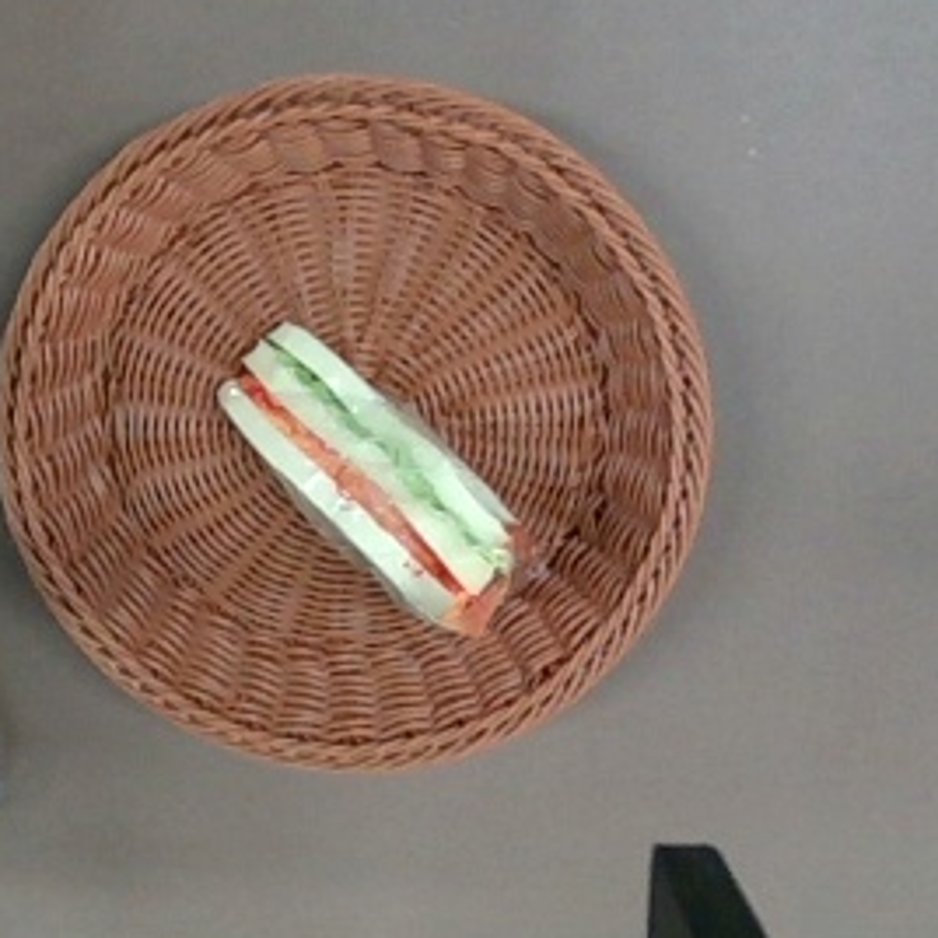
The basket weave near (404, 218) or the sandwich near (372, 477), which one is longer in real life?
The basket weave.
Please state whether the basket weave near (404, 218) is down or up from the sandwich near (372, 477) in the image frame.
Up.
